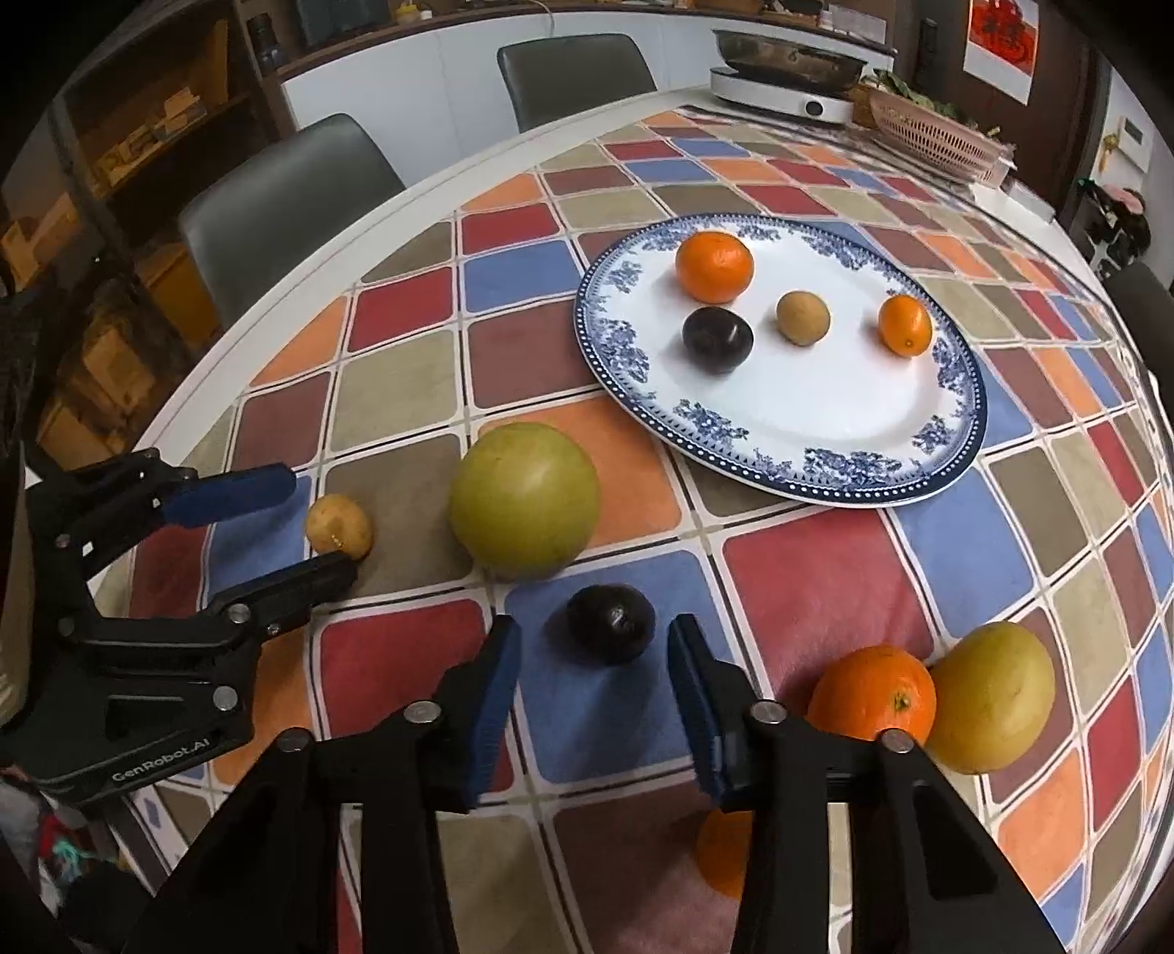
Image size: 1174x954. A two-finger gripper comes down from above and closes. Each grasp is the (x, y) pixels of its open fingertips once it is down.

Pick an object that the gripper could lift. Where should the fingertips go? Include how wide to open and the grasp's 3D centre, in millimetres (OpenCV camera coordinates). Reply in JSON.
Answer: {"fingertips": [[438, 564], [628, 481]], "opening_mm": 71, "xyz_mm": [-20, 6, 150]}

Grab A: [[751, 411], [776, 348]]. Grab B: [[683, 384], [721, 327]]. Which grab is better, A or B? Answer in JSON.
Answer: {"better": "B", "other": "slips"}

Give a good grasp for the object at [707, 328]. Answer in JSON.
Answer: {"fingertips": [[643, 337], [770, 401]]}

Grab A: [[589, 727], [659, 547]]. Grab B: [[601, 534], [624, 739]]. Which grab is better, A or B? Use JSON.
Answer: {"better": "A", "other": "blocked"}

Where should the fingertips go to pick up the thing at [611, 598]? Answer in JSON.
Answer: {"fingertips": [[539, 644], [688, 617]]}

